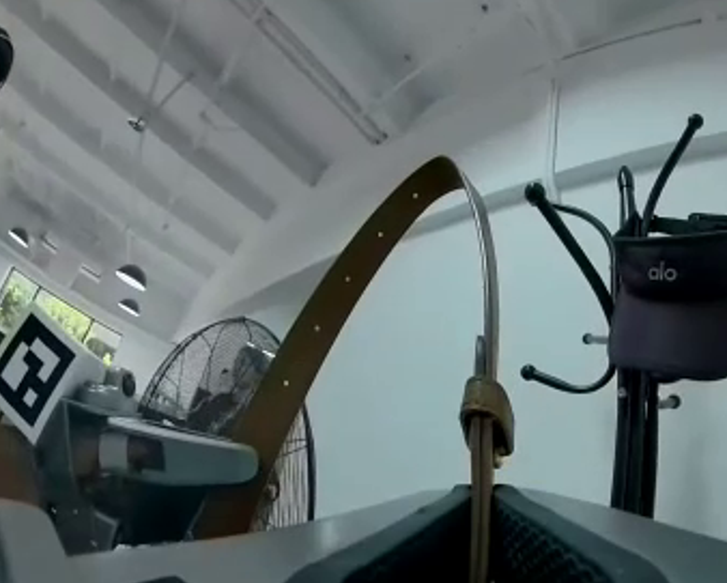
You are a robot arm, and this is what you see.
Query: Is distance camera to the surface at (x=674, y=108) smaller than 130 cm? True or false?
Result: True
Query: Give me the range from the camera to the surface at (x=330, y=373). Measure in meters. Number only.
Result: 1.375
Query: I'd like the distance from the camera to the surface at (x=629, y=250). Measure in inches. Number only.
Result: 9.1
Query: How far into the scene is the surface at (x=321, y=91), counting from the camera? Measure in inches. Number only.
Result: 93.3
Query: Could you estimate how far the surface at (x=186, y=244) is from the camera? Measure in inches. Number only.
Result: 206.2
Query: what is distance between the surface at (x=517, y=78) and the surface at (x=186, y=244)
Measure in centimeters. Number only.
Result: 516.3
